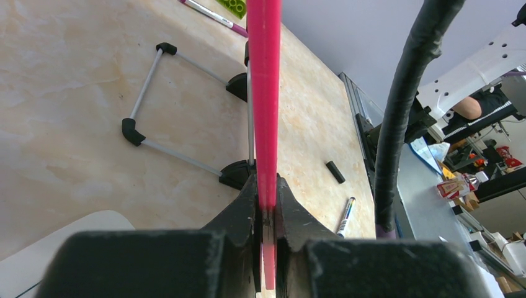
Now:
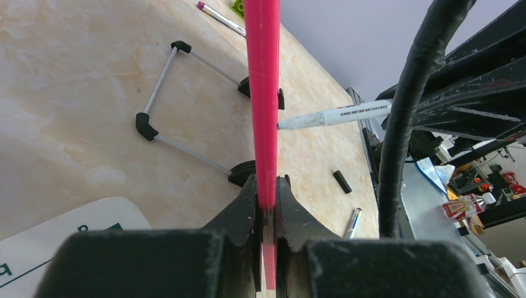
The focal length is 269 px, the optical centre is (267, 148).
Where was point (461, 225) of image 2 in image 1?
[455, 204]
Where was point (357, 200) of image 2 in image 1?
[351, 189]
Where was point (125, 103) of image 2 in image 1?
[108, 112]
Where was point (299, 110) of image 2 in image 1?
[290, 102]
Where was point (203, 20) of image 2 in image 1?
[185, 14]
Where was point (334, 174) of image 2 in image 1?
[326, 164]
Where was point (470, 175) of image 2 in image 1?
[465, 151]
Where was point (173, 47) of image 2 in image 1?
[159, 49]
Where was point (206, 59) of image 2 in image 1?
[191, 56]
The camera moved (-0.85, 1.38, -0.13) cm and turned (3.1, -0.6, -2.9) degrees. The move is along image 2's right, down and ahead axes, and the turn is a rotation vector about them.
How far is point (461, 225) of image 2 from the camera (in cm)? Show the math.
Same point in image 1: (455, 204)
Lens distortion: small
Corrected for the turn = (455, 204) rotated by (-3.1, 0.6, 2.9) degrees = (458, 230)
Parallax in y = 230 - 225 = 5 px, too small to triangulate
Estimated depth ≈ 89.9 cm
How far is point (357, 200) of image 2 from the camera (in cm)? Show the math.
Same point in image 1: (351, 189)
Lens distortion: small
Corrected for the turn = (351, 189) rotated by (-3.1, 0.6, 2.9) degrees = (352, 209)
Parallax in y = 209 - 200 = 9 px, too small to triangulate
Estimated depth ≈ 46.8 cm
